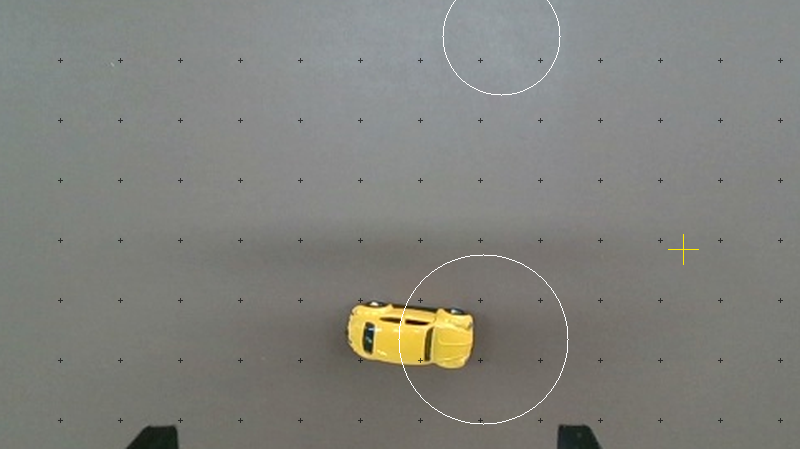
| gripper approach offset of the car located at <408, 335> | 351 millimeters |
